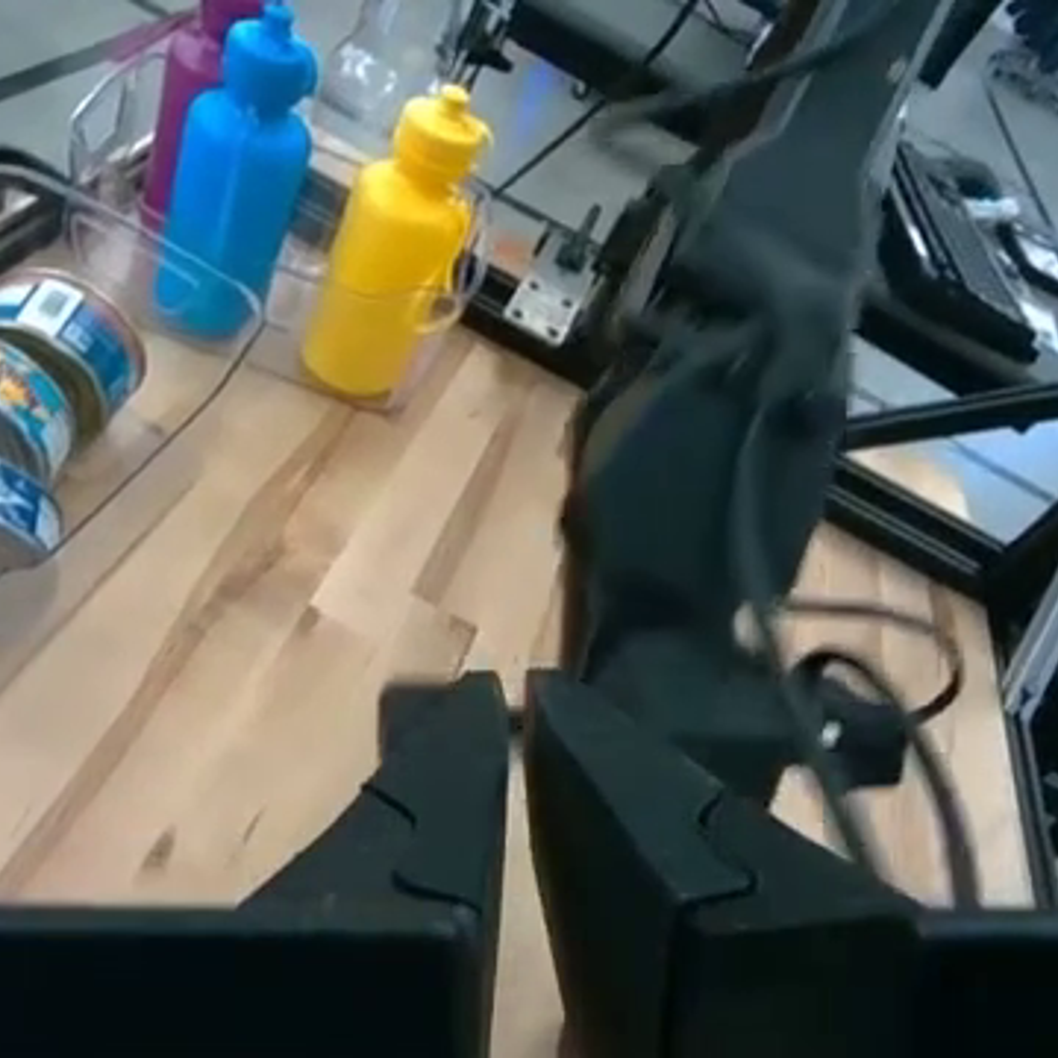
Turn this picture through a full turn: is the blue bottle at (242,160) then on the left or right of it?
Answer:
Left
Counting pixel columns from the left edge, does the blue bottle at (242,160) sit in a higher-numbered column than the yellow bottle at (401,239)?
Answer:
No
